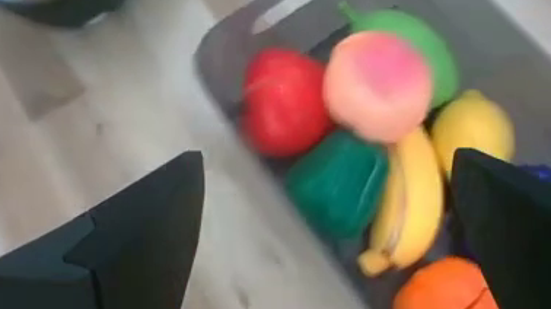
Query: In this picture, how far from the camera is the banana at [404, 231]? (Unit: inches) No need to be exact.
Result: The banana at [404, 231] sits about 9 inches away.
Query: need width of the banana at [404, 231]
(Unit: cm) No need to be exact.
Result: 3 centimetres, roughly.
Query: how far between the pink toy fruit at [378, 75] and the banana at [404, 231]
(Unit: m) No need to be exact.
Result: The distance is about 0.08 metres.
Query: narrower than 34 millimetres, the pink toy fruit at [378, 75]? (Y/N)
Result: N
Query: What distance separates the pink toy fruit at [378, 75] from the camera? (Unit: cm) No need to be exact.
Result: I'd say 22 centimetres.
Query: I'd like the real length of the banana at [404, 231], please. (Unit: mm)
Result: Somewhere around 69 millimetres.
